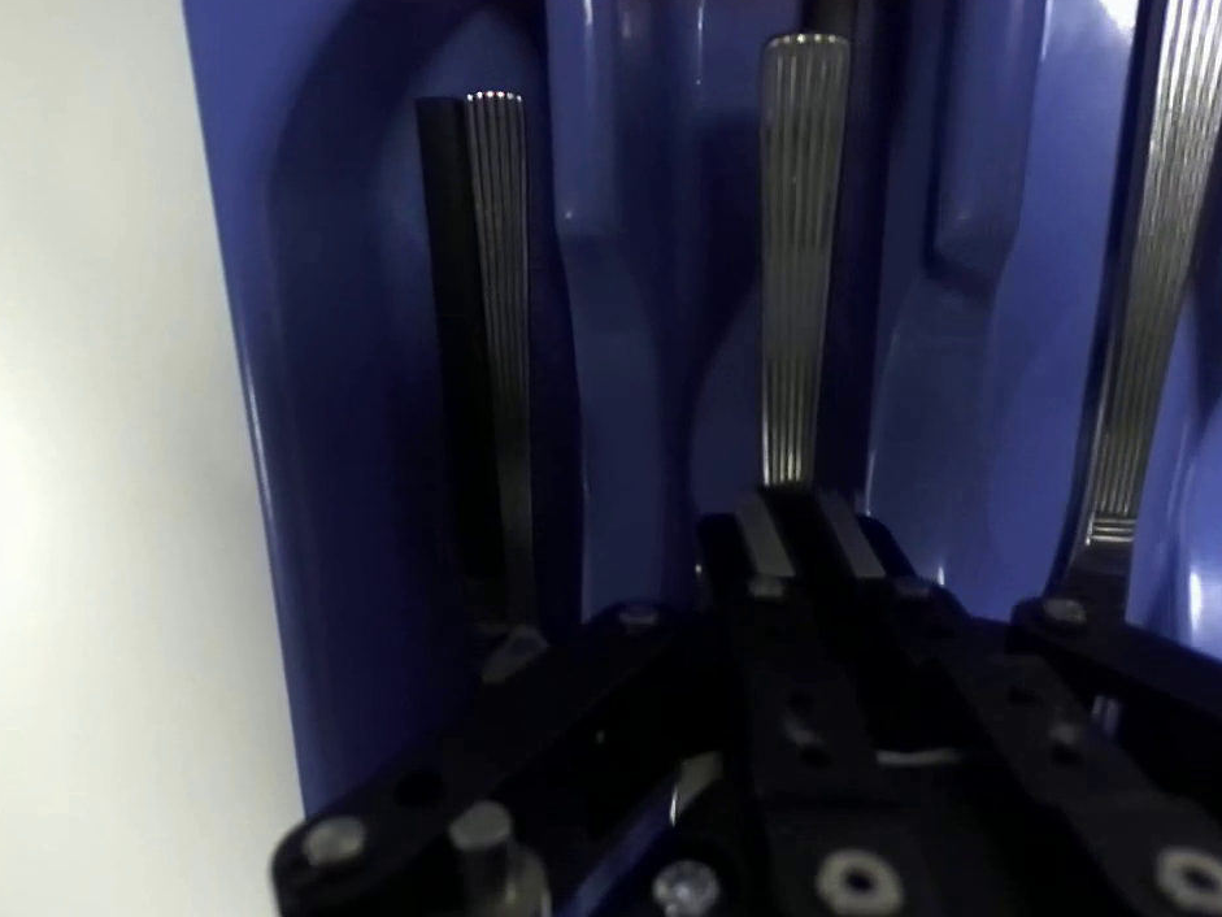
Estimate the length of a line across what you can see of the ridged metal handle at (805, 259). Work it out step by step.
Real span ≈ 1.2 cm
Opposite edges: (761, 256), (831, 261)
Span in the image = √((831 − 761)² + (261 − 256)²) = 70 px
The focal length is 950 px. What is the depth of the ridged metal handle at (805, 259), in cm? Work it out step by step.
Depth = focal length × real span ÷ span in the image = 950 × 1.2 ÷ 70 = 16.3 cm
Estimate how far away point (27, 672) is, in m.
0.292
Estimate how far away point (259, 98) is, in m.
0.174
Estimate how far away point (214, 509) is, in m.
0.262
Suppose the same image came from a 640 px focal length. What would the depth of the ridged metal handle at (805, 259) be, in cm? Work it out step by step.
Depth = focal length × real span ÷ span in the image = 640 × 1.2 ÷ 70 = 11.0 cm
